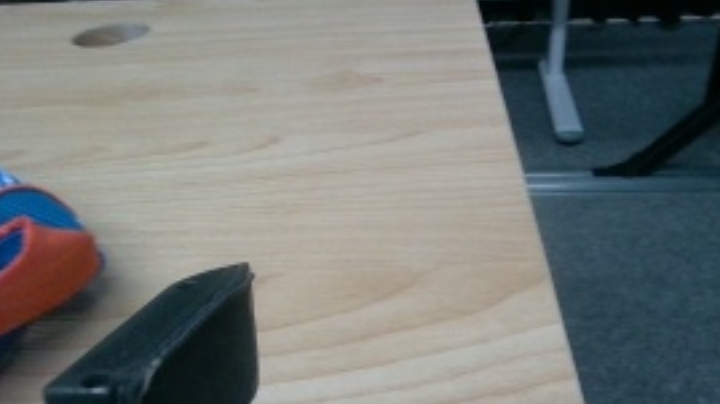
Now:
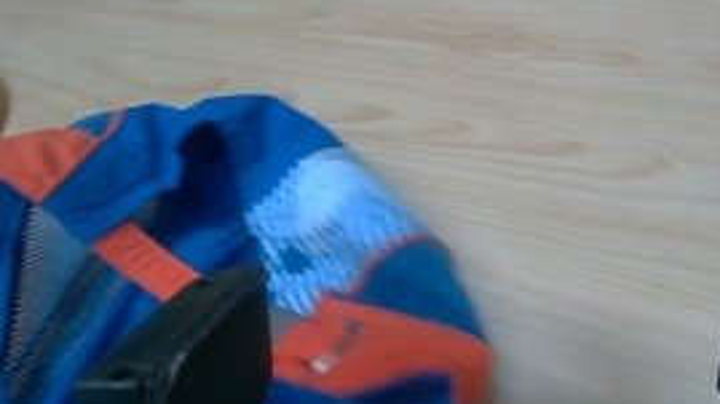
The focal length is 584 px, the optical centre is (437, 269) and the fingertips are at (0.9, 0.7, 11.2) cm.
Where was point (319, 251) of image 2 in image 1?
out of view
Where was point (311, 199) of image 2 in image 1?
out of view
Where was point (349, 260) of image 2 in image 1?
out of view
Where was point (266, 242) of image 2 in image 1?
out of view
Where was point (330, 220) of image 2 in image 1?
out of view
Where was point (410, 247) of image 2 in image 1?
[12, 192]
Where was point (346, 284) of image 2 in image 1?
out of view
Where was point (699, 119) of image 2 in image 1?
[303, 112]
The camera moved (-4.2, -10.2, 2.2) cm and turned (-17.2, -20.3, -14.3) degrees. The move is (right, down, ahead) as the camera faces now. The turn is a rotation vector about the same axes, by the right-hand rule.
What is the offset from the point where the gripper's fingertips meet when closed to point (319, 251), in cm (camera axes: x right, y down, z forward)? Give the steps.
In image 1: out of view, so can't triangulate
Depth by eye ≈ 19.3 cm
Right of the camera = (x - centre x) · depth / focal length = (319 - 437) · 19.3 / 584 = -3.9 cm
Down from the camera = (y - centre y) · depth / focal length = (251 - 269) · 19.3 / 584 = -0.6 cm
Offset = (right, down, depth) - fingertips = (-3.9, -0.6, 19.3) - (0.9, 0.7, 11.2) = (-4.8, -1.3, 8.1) cm
Is that point where the fingertips would close? no
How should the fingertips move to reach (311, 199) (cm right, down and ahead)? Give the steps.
In image 1: out of view, so can't triangulate
Depth by eye ≈ 19.1 cm
Right of the camera = (x - centre x) · depth / focal length = (311 - 437) · 19.1 / 584 = -4.1 cm
Down from the camera = (y - centre y) · depth / focal length = (199 - 269) · 19.1 / 584 = -2.3 cm
Offset = (right, down, depth) - fingertips = (-4.1, -2.3, 19.1) - (0.9, 0.7, 11.2) = (-5.0, -3.0, 7.9) cm
Is that point where the fingertips would close? no
